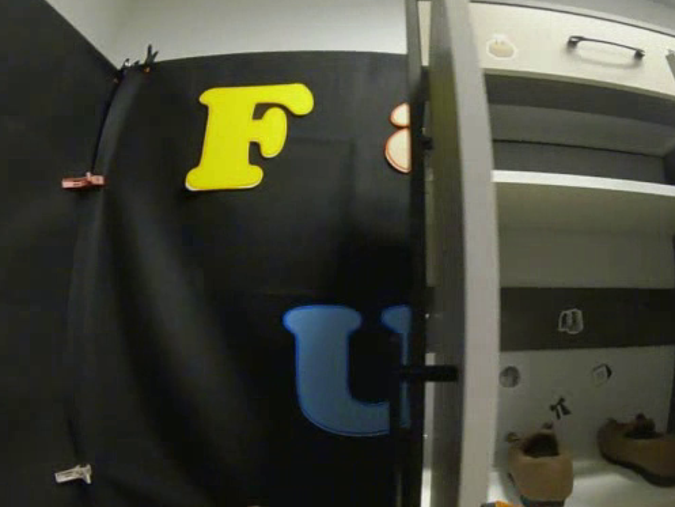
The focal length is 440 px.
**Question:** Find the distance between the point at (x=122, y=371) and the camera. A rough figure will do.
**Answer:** About 81cm.

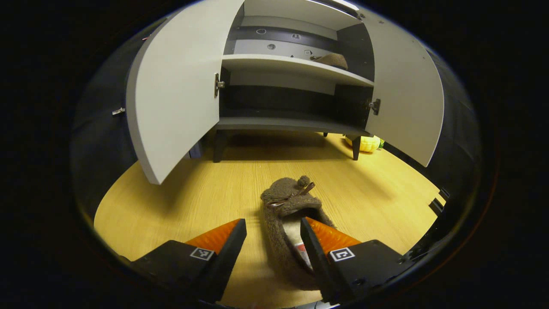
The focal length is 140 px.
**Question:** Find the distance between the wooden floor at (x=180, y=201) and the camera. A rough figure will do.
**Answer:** About 21cm.

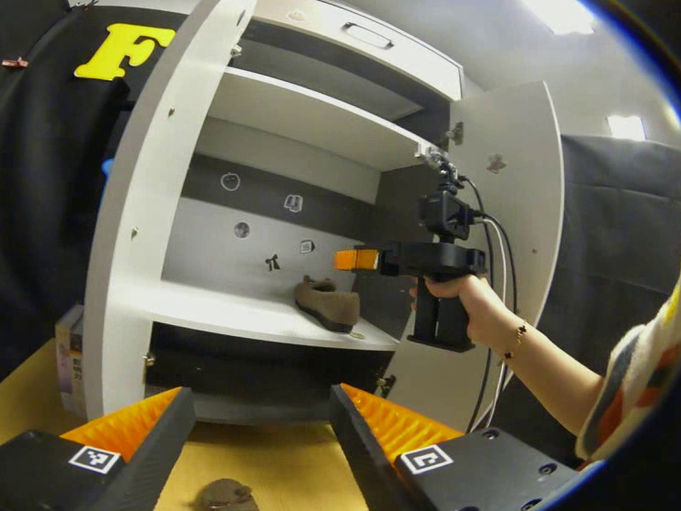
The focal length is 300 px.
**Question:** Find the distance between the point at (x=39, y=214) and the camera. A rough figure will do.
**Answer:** About 47cm.

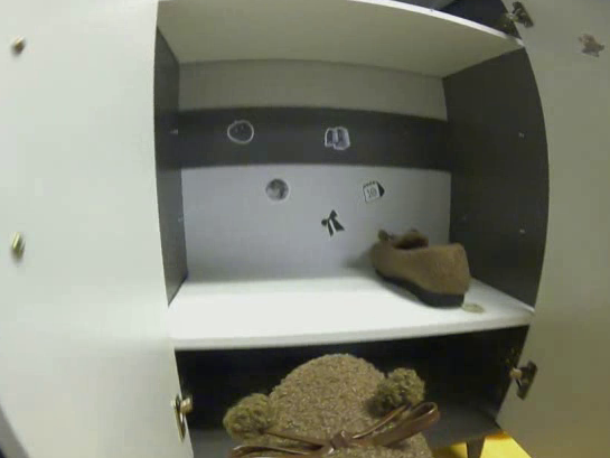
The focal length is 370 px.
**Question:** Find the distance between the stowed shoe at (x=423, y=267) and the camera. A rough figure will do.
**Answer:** About 46cm.

